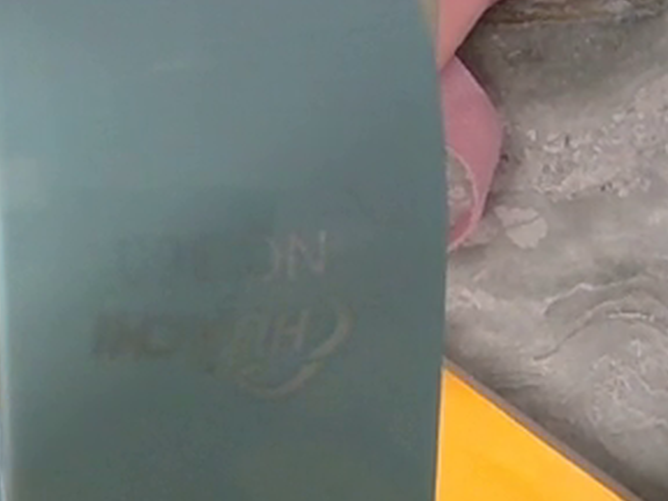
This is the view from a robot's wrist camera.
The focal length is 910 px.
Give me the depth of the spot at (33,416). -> 5.9 centimeters.
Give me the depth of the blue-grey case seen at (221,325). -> 6.2 centimeters.
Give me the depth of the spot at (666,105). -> 27.5 centimeters.
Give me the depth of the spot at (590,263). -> 28.0 centimeters.
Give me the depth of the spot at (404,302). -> 6.6 centimeters.
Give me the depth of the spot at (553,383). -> 28.1 centimeters.
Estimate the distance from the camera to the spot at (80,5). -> 6.3 centimeters.
